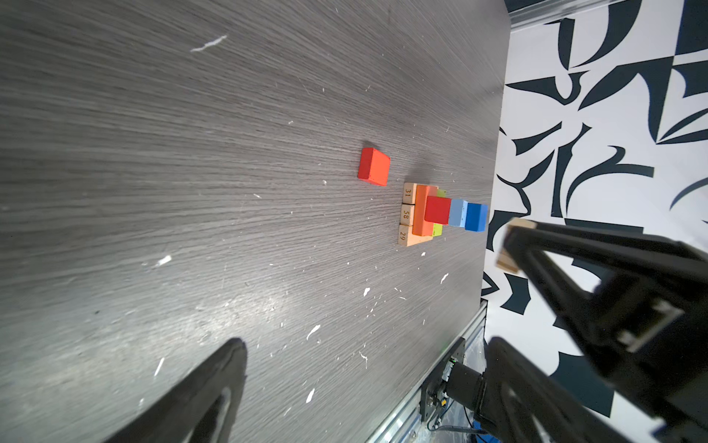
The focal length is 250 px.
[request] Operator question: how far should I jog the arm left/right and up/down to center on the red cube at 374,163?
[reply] right by 0.015 m; up by 0.019 m
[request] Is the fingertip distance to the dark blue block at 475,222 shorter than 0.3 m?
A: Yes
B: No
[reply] A: Yes
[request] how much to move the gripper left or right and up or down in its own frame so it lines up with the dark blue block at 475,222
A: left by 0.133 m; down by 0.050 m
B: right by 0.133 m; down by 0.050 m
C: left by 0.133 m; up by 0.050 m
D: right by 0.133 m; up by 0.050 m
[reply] B: right by 0.133 m; down by 0.050 m
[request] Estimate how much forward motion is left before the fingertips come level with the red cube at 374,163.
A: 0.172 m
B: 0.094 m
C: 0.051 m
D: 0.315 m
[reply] A: 0.172 m
